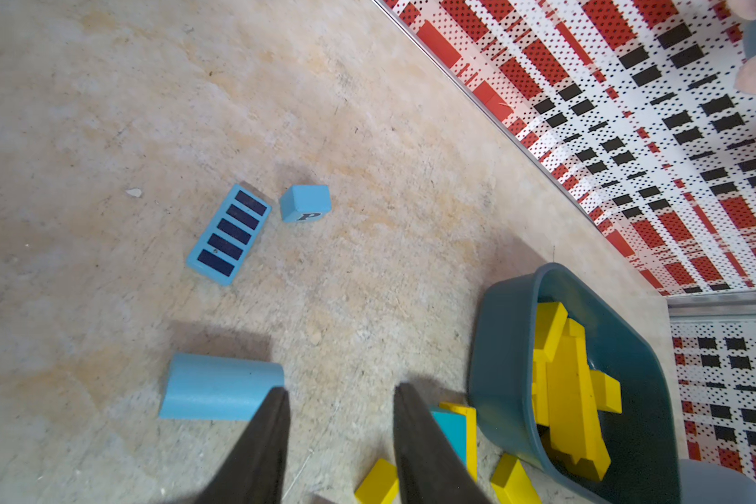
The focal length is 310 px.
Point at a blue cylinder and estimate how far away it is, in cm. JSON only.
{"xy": [217, 388], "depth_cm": 16.0}
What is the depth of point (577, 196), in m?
0.532
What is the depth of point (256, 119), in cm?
24.3
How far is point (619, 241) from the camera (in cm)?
56.8
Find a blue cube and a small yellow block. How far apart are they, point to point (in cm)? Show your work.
Blue cube: at (306, 202), depth ~ 21.3 cm
Small yellow block: at (510, 482), depth ~ 26.1 cm
Difference across the image ~ 27.5 cm
Depth difference = 26.1 - 21.3 = 4.8 cm
Straight-line distance = sqrt(difference across the image**2 + depth difference**2) = sqrt(27.5**2 + 4.8**2) = 27.9 cm
